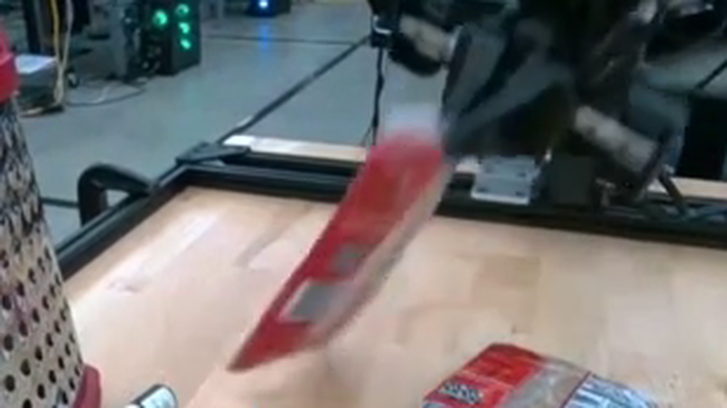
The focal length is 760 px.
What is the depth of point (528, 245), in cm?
63.7
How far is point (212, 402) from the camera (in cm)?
45.3
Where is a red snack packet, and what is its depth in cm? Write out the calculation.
Pixel: (341, 256)
Edge pixels: (287, 355), (432, 133)
Size in pixels = √((432 − 287)² + (355 − 133)²) = 265 px
Actual size ≈ 13.6 cm
Depth = focal length × actual size / size in pixels = 760 × 13.6 / 265 = 39.0 cm
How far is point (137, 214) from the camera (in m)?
0.692
